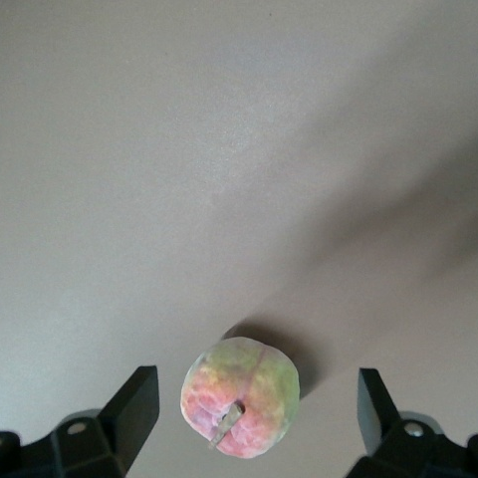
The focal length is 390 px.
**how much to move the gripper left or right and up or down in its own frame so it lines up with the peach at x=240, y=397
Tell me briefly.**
You'd move 0.015m left and 0.036m down.

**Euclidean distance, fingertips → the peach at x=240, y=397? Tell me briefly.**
roughly 0.065m

